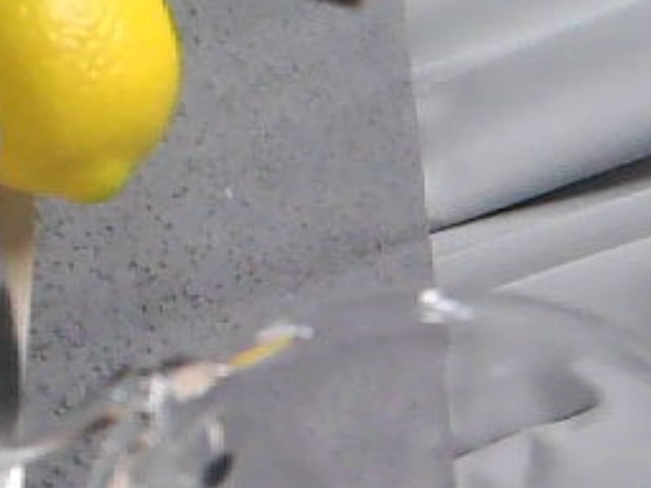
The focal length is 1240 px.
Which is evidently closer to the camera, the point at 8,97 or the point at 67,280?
the point at 8,97

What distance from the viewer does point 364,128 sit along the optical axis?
2.124ft

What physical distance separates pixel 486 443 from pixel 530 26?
63.1 centimetres

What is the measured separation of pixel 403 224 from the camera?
0.659 m

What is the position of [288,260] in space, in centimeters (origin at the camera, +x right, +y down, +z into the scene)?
(-1.6, 0.7, 53.6)

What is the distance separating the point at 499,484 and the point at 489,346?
0.011 m

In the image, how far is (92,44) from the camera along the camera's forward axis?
0.990 feet

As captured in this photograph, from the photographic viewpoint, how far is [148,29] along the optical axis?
0.315m

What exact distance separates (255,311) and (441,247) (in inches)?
8.35

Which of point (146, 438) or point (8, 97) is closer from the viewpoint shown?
point (146, 438)

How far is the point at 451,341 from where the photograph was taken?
100mm

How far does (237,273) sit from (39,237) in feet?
0.370

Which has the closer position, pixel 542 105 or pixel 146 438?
pixel 146 438

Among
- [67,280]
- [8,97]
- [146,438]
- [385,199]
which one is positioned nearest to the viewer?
[146,438]

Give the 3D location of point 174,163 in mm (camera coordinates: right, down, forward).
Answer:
(-56, -30, 476)

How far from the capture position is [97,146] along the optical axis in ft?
1.025

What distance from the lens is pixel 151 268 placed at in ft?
1.459

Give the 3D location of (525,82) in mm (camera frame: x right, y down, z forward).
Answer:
(112, -91, 689)

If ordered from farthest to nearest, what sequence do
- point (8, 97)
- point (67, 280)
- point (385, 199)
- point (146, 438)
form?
point (385, 199) > point (67, 280) > point (8, 97) > point (146, 438)

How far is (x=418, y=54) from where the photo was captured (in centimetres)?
73.9

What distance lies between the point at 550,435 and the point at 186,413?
0.028 meters

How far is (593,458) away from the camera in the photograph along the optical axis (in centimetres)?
9.6
